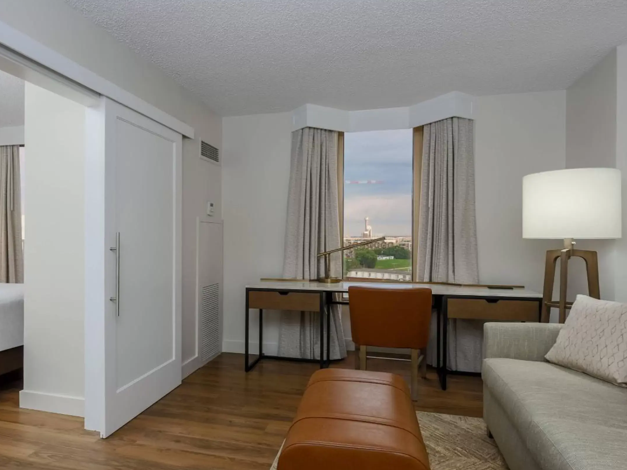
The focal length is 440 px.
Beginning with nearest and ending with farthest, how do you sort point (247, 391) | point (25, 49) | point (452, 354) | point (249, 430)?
point (25, 49) < point (249, 430) < point (247, 391) < point (452, 354)

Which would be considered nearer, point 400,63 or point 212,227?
point 400,63

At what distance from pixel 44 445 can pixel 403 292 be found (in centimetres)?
240

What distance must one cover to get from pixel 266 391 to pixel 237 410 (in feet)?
1.44

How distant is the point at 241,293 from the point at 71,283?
1900mm

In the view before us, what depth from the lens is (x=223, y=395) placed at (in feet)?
10.3

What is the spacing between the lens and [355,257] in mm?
4546

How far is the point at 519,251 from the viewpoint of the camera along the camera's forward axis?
408 cm

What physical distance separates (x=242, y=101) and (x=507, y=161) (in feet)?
7.91

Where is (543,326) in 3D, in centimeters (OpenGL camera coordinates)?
(124, -50, -257)

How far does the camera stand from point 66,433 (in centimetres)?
244

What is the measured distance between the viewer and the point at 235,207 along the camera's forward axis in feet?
14.7

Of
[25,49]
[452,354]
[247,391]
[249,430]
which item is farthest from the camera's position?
[452,354]

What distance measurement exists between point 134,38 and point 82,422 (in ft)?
7.94

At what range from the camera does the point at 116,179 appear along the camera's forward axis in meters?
2.55

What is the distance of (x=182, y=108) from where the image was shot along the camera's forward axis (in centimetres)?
353

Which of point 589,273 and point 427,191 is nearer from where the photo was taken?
point 589,273

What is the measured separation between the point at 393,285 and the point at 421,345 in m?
1.09

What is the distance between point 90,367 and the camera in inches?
96.6

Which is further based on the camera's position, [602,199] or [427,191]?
[427,191]

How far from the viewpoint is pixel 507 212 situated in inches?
161

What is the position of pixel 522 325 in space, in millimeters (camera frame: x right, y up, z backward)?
(1135, -502, -2574)

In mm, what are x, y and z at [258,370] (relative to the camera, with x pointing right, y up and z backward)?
(-493, -1185, -3806)
